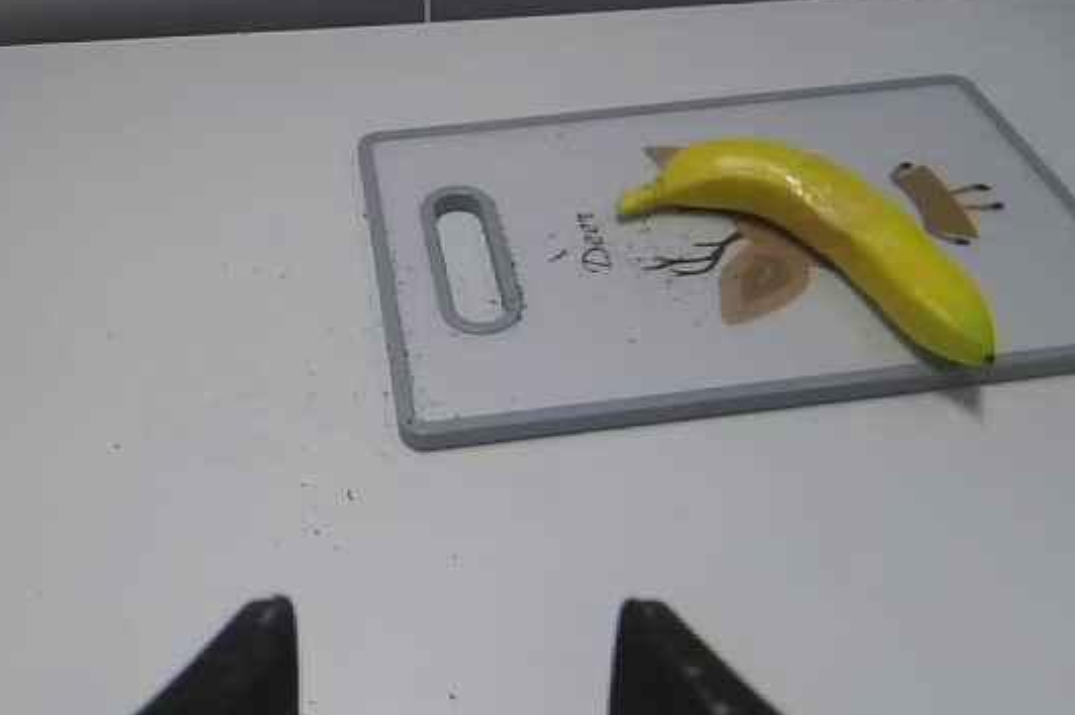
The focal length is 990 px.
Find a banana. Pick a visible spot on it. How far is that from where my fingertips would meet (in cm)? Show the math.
Where the fingertips would meet: at (453, 700), depth: about 12.0 cm
Banana: at (787, 186), depth: about 48.1 cm
Ahead = object depth - fingertip depth = 48.1 - 12.0 = 36.1 cm
Right of the fingertips: about 16.9 cm
Down from the fingertips: about -14.1 cm
Distance = sqrt(ahead^2 + right^2 + down^2) = sqrt(36.1^2 + 16.9^2 + (-14.1)^2) = 42.3 cm
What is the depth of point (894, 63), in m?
0.615
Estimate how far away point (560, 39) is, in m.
0.639
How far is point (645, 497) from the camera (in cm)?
40.9
